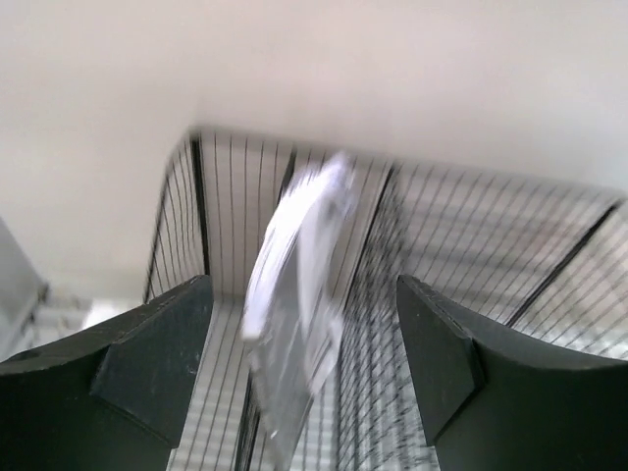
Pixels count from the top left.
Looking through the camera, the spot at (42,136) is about 35cm away.
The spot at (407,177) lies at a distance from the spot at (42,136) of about 34cm.
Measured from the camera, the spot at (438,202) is 38cm away.
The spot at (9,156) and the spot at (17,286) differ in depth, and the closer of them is the spot at (9,156).
